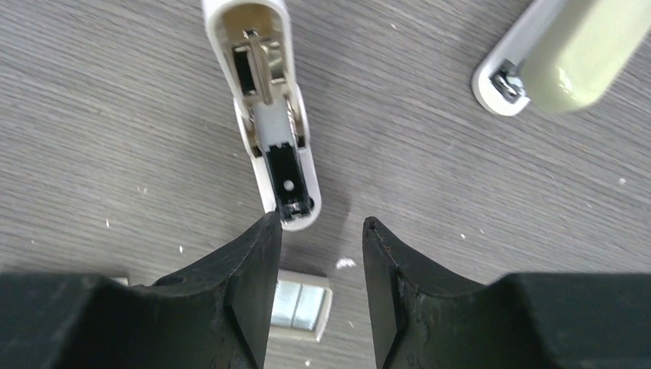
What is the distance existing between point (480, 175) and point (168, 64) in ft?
0.536

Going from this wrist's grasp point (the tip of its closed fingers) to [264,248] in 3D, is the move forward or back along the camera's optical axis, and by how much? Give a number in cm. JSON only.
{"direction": "back", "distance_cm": 4.2}

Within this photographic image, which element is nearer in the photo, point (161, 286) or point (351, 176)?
point (161, 286)

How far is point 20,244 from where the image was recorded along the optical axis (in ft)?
0.490

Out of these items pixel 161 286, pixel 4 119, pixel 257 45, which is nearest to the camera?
pixel 161 286

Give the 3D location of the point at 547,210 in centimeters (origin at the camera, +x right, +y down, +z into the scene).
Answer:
(12.8, 1.4, 19.1)

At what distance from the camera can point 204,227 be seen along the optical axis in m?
0.161

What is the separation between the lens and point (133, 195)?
153 mm

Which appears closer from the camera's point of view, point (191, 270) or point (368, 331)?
point (191, 270)

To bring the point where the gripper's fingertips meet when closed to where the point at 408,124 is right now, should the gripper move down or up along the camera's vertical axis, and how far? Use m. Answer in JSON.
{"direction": "up", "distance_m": 0.047}

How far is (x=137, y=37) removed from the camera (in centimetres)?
14.0

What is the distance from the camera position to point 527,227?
0.191 meters

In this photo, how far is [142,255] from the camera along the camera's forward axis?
0.159 meters

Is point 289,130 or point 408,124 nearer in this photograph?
point 289,130

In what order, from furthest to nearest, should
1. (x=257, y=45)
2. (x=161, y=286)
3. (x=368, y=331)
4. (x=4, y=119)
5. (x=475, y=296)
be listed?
1. (x=368, y=331)
2. (x=4, y=119)
3. (x=257, y=45)
4. (x=161, y=286)
5. (x=475, y=296)

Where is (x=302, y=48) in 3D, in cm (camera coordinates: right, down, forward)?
(-1.1, -6.3, 15.1)

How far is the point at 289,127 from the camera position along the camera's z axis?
139 mm

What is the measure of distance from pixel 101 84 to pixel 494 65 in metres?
0.179

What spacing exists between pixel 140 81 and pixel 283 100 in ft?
0.215

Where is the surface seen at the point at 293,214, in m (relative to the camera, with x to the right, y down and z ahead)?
(-0.016, 0.013, 0.156)

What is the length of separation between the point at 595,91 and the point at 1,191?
0.248 meters

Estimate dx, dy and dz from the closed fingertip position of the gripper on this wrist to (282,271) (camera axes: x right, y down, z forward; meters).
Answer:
(-0.020, 0.027, 0.021)

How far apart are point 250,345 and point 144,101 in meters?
0.115

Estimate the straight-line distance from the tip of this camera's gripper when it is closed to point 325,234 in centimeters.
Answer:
2.4

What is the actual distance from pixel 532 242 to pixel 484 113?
8.4 centimetres

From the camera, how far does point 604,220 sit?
0.652ft

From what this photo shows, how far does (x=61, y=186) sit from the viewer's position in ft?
0.483
